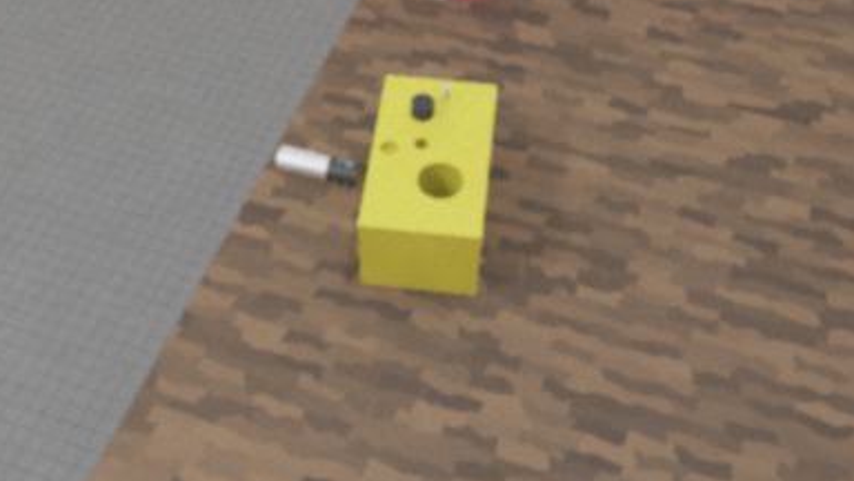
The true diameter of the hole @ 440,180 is 3.7 centimeters.
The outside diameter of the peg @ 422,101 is 2.0 centimeters.
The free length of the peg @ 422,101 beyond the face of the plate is 1.3 centimeters.
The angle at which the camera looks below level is 54 degrees.
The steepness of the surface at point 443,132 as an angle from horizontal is 0 degrees.
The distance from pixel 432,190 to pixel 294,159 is 13.0 centimeters.
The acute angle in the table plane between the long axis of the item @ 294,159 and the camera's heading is 75 degrees.
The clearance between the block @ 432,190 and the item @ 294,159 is 1.7 centimeters.
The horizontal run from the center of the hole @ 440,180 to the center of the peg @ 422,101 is 7.1 centimeters.
